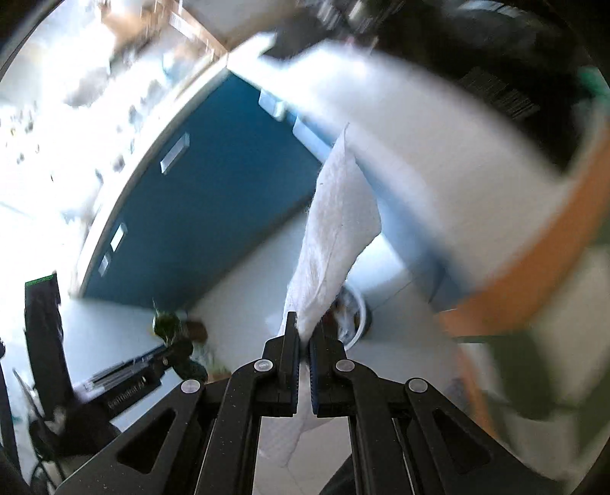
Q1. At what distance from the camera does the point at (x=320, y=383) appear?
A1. 7.1 cm.

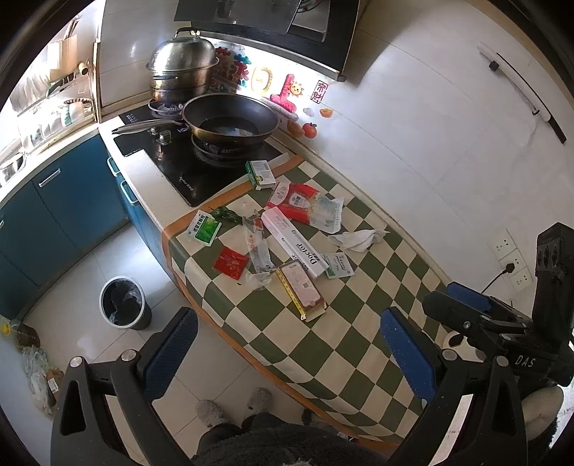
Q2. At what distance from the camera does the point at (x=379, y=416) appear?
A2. 38.0 cm.

